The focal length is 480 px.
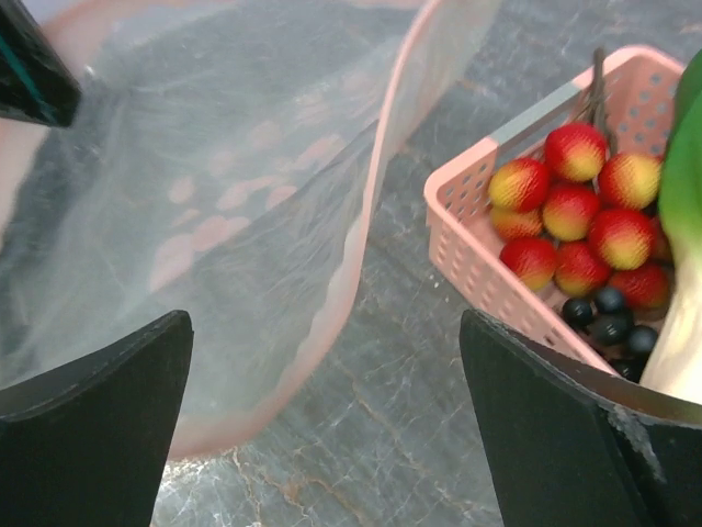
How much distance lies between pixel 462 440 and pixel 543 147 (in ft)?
0.66

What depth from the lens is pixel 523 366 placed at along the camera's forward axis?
4.05 inches

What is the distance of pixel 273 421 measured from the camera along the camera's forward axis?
0.32 m

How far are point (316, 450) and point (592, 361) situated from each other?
0.17 meters

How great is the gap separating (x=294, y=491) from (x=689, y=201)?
0.933ft

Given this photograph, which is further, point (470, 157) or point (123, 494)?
point (470, 157)

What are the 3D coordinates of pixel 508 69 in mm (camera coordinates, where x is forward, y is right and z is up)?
(457, 149, 184)

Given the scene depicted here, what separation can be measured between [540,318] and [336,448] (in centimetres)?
15.1

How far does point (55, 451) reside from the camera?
7.3 centimetres

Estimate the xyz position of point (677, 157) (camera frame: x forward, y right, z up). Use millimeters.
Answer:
(280, 188, 61)

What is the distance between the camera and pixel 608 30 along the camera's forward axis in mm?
476

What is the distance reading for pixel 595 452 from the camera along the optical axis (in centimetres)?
7.6

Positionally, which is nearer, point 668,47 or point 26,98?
point 26,98

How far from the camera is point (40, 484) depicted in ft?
0.23

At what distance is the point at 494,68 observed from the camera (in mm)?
459

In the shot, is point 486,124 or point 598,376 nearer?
point 598,376

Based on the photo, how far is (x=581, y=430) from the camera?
8.0cm

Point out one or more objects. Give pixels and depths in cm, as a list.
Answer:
- pink basket [482, 258]: 27.8 cm
